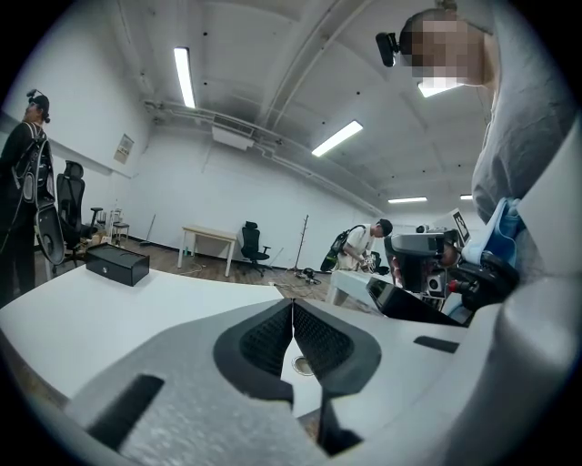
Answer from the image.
Identify the one closer to the camera: the surface at <300, 263> or the surface at <255, 294>.
=> the surface at <255, 294>
Say which is more distant from the camera: the surface at <190, 156> or the surface at <406, 143>.
=> the surface at <190, 156>
Estimate how far from the lens the surface at <261, 120> is. (Unit: m)
=> 2.59 meters
What is the direct line distance between the surface at <300, 263> and the surface at <292, 245>? (Unit: m)
=> 0.64 meters
Looking at this photo, what's the depth of the surface at <292, 245>? (Unit: m)
=> 3.98 meters
How far off is the surface at <404, 187> from whoever took this picture? (Unit: m)
=> 4.12 meters
distance the surface at <406, 143> and the surface at <404, 187>
(Unit: m)
=> 2.37 meters
Say how far the surface at <190, 156> is from the surface at <255, 294>. (Unit: m)
=> 3.80 meters
